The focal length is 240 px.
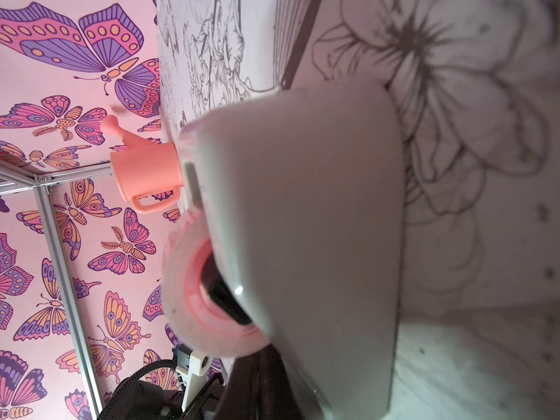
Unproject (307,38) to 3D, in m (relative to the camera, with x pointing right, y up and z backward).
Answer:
(0.009, 0.056, -0.082)

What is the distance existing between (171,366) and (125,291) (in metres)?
0.537

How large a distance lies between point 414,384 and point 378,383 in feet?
0.036

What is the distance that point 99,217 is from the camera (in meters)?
0.737

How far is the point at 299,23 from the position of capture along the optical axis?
0.084 meters

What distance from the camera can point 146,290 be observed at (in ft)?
2.573

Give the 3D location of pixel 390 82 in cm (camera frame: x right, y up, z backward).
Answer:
(2.8, 3.0, -6.3)

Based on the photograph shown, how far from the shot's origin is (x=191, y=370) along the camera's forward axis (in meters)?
0.342

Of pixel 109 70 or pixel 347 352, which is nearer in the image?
pixel 347 352

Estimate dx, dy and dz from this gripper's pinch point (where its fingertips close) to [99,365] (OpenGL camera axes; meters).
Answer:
(-0.576, -0.418, -0.616)

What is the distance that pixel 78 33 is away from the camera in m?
0.286

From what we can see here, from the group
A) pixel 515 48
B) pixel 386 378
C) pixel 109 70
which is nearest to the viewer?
pixel 515 48

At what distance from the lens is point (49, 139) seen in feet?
1.651

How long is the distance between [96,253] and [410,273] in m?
0.928

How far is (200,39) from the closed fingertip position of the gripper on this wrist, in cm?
19.7

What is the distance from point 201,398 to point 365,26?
450 mm

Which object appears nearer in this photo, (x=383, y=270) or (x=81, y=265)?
(x=383, y=270)

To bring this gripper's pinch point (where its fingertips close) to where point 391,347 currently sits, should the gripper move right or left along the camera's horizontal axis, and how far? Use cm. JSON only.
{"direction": "right", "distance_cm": 4.6}

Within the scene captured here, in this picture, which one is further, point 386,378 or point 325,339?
point 386,378

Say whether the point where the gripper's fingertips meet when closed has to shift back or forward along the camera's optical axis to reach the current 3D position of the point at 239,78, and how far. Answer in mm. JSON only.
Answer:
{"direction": "forward", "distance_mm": 39}

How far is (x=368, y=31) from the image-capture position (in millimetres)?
64

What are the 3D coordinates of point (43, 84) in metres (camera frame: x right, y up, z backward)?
(-0.389, 0.192, -0.347)

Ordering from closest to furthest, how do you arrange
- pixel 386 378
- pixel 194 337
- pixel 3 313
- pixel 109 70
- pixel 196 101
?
pixel 194 337
pixel 386 378
pixel 196 101
pixel 109 70
pixel 3 313

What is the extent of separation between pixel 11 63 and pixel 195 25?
33.7 centimetres

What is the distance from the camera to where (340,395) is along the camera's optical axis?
3.12 inches

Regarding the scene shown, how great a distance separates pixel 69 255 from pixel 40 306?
0.155 metres

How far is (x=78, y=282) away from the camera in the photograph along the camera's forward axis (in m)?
0.700
